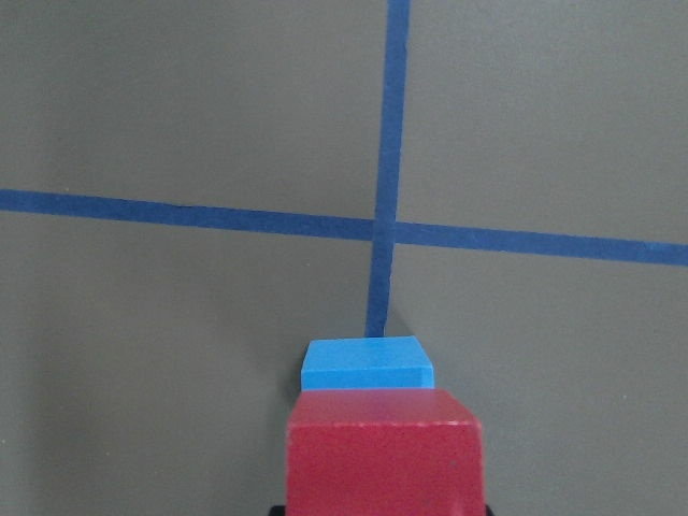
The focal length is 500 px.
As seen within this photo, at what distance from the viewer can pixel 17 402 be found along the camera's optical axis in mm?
241

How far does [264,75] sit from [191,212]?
71mm

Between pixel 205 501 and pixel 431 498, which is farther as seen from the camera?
pixel 205 501

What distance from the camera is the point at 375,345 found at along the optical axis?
0.724 ft

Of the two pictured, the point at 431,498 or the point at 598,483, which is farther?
the point at 598,483

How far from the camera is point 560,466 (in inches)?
9.43

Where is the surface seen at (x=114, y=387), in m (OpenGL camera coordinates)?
(-0.110, -0.061, -0.239)

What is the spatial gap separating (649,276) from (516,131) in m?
0.092

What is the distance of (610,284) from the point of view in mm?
232

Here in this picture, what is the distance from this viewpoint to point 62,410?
0.241m

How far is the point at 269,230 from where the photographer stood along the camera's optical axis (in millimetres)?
233

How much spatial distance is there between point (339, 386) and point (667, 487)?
179 millimetres

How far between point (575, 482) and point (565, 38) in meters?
0.208

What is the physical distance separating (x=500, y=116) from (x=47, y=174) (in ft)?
0.692

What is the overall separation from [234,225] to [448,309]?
0.108 metres

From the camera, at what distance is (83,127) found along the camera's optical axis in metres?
0.230

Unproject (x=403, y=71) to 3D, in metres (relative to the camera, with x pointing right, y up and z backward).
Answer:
(0.027, 0.086, -0.226)

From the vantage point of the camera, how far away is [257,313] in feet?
0.774

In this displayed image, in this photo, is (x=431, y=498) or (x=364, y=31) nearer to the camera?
(x=431, y=498)

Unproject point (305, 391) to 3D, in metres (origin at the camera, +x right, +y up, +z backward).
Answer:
(-0.013, -0.044, -0.168)

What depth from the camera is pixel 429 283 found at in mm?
234
